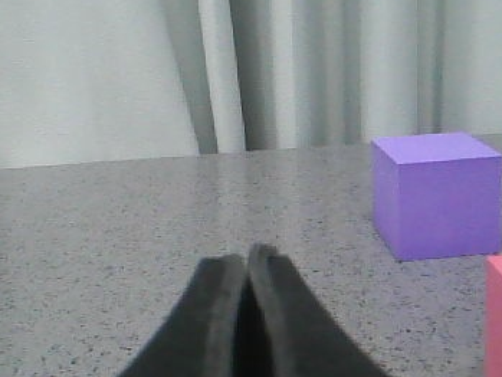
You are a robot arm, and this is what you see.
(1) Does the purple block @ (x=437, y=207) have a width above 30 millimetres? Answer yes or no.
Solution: Yes
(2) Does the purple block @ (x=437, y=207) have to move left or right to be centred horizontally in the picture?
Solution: left
